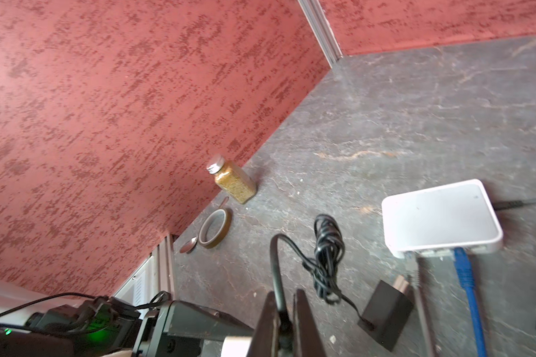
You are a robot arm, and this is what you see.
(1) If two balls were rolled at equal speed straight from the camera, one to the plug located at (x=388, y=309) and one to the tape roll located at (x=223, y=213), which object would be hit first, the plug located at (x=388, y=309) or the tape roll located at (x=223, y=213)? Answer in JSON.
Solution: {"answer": "the plug"}
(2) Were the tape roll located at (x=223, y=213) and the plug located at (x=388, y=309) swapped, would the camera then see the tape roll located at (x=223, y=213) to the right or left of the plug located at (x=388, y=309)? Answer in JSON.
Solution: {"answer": "right"}
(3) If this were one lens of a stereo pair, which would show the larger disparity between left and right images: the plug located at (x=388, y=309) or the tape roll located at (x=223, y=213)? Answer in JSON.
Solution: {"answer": "the plug"}
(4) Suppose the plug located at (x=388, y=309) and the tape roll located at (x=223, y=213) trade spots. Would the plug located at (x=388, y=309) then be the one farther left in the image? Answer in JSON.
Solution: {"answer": "yes"}
